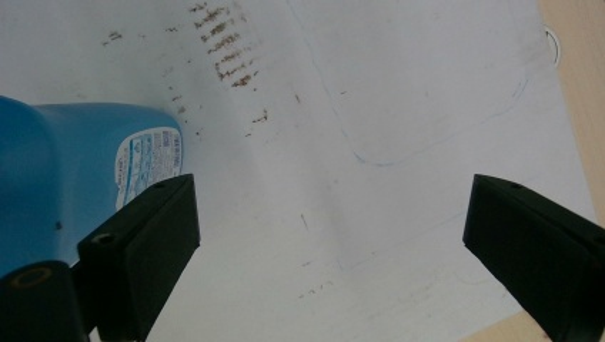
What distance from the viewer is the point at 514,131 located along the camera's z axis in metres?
0.28

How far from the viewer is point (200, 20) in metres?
0.25

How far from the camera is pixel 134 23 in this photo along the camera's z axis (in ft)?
0.80

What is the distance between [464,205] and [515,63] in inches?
5.36

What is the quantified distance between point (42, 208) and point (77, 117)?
0.140 ft

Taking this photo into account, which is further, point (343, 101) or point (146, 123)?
point (343, 101)

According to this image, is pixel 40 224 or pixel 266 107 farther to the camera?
pixel 266 107

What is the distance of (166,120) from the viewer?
22.8cm

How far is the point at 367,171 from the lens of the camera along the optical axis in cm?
27.7

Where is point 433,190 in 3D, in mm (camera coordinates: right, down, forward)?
(120, 18, 284)

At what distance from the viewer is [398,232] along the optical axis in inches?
11.27

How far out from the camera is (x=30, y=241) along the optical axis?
0.10 meters

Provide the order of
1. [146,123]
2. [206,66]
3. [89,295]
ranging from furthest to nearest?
[206,66] → [146,123] → [89,295]

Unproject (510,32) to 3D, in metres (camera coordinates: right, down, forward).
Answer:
(0.184, -0.123, 0.272)

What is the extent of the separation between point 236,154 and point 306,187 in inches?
2.62

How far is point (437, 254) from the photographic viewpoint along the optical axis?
0.959ft

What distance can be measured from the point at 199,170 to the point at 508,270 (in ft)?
0.76
